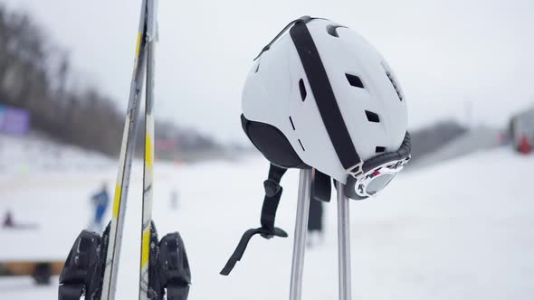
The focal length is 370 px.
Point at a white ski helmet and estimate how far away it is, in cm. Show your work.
Pixel: (322, 116)
Edges: (284, 237), (340, 25)
Size in the image = sqrt((340 - 284)^2 + (237 - 25)^2) = 219 px
True size ≈ 33.2 cm
Distance from the camera = focal length * true size / size in the image = 370 * 33.2 / 219 = 56.1 cm
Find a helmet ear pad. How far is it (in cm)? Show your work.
Pixel: (272, 144)
Edges: (241, 117), (308, 168)
Size in the image = sqrt((308 - 241)^2 + (168 - 117)^2) = 84 px
True size ≈ 14.0 cm
Distance from the camera = focal length * true size / size in the image = 370 * 14.0 / 84 = 61.7 cm
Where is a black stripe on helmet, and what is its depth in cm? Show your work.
Pixel: (324, 96)
Edges: (297, 22), (351, 168)
Size in the image = sqrt((351 - 297)^2 + (168 - 22)^2) = 156 px
True size ≈ 22.6 cm
Distance from the camera = focal length * true size / size in the image = 370 * 22.6 / 156 = 53.6 cm
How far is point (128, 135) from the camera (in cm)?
66.1
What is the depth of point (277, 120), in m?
0.585
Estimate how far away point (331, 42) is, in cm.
56.3
